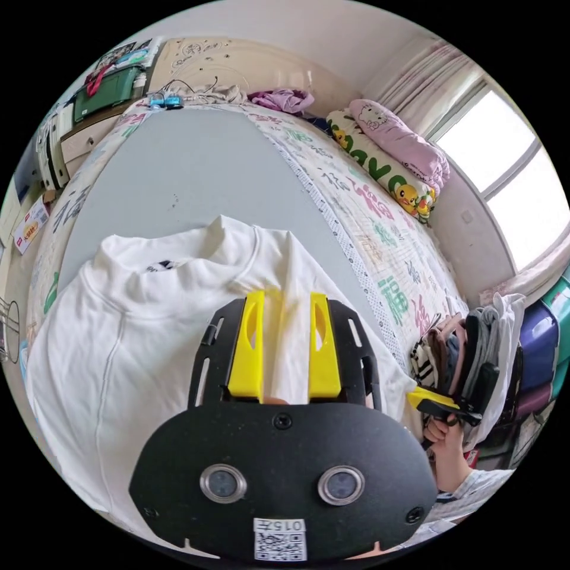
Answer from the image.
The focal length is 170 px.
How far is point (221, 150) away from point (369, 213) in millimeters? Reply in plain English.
Straight line: 457 millimeters.
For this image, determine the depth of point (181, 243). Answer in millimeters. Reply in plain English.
Approximately 174 millimeters.
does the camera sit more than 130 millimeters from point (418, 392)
yes
